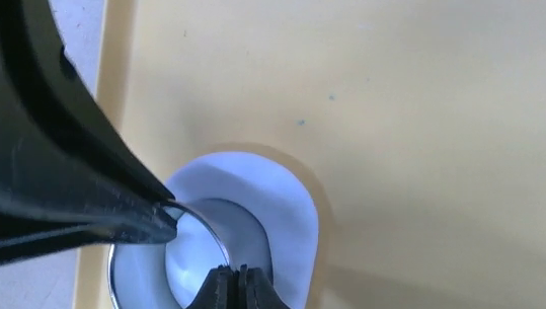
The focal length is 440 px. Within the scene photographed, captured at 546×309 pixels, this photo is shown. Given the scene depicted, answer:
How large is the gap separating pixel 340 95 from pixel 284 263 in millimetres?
64

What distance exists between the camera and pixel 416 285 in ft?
0.484

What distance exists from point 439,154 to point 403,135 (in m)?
0.013

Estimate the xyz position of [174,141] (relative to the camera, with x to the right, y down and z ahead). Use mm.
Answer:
(-44, -6, 195)

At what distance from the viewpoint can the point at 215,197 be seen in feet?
0.567

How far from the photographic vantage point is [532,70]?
134 millimetres

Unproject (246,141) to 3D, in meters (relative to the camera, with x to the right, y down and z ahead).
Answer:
(-0.011, -0.005, 0.178)

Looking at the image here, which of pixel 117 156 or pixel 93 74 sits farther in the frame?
pixel 93 74

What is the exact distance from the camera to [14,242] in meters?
0.125

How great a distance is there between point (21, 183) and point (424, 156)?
0.118 m

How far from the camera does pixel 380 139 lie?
154mm

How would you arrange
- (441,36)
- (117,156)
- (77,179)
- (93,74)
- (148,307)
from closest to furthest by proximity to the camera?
(77,179), (117,156), (441,36), (148,307), (93,74)

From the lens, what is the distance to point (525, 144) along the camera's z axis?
0.441 ft

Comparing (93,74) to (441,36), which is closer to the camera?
(441,36)

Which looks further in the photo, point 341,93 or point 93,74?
point 93,74

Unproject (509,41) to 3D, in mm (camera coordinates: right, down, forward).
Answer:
(70, -33, 137)

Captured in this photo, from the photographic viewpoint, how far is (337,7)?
161 millimetres

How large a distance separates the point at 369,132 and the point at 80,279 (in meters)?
0.167

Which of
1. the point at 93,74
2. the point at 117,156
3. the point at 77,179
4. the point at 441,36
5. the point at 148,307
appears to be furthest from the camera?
the point at 93,74

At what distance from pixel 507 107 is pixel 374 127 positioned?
4.0 cm

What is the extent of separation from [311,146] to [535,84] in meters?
0.072

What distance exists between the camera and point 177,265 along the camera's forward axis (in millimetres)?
172

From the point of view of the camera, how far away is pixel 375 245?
15.4 cm
